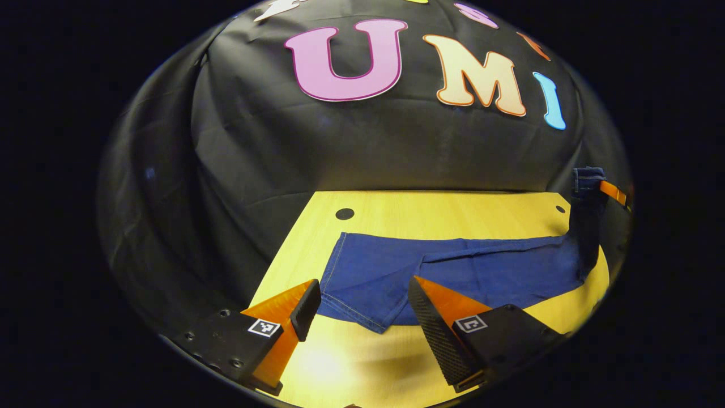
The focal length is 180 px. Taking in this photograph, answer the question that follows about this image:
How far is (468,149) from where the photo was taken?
1.440 ft

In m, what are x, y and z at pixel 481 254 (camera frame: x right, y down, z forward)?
(0.259, 0.117, 0.319)

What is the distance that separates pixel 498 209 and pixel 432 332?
1.757ft

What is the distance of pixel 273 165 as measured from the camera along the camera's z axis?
516mm

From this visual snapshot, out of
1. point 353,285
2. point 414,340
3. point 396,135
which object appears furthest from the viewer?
point 396,135

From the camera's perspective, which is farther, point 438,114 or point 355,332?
point 438,114

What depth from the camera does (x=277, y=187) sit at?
568 mm

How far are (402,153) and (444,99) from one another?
21.1cm

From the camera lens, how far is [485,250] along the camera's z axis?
1.034ft

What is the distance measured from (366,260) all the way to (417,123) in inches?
15.60

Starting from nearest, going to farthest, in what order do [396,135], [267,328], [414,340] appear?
[267,328] < [414,340] < [396,135]

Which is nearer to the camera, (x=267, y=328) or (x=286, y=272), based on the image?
(x=267, y=328)

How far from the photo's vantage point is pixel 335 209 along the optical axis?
0.519 metres

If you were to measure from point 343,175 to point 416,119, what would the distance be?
0.284m

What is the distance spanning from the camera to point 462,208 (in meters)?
0.471

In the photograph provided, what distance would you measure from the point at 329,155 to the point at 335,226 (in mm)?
232

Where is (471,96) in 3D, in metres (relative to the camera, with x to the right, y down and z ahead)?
(0.291, -0.334, 0.325)

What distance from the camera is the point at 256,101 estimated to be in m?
0.364

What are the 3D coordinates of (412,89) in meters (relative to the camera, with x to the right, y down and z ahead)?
(0.123, -0.327, 0.342)

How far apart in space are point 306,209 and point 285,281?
0.266 metres

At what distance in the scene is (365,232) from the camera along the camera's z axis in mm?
431

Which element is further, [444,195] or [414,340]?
[444,195]

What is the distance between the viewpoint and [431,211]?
1.551 ft
